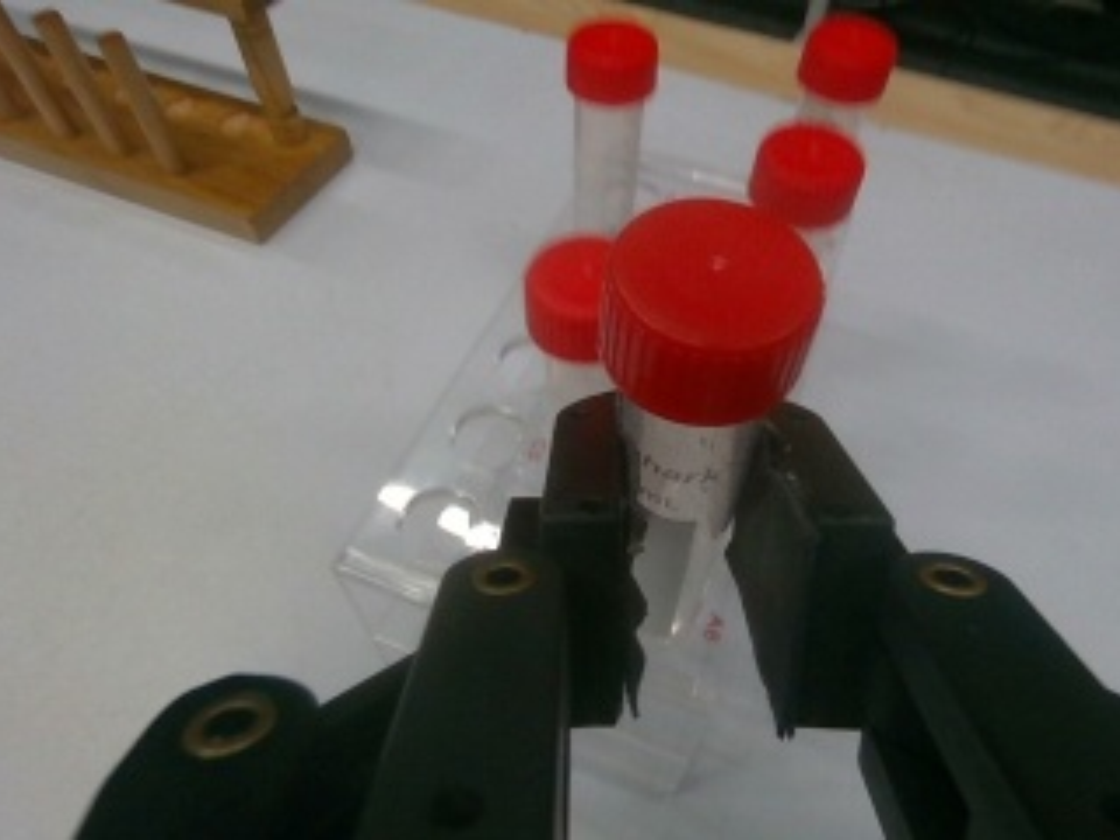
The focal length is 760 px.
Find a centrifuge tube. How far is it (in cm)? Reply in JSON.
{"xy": [848, 57], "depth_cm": 16.9}
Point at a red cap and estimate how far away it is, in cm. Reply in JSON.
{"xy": [715, 288], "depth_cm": 5.7}
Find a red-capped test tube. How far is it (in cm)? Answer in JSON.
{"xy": [610, 43], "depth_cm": 16.7}
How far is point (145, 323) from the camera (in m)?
0.283
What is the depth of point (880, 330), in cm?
29.5
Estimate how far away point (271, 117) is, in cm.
31.6
